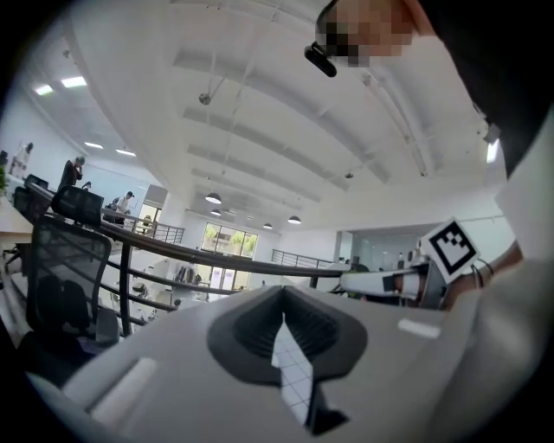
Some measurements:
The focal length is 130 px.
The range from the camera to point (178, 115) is 2.13 metres.
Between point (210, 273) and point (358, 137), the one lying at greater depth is point (210, 273).
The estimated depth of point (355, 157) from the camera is 2.93 metres.
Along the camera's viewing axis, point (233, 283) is 6.05 metres out.
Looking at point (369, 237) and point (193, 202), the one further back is point (193, 202).
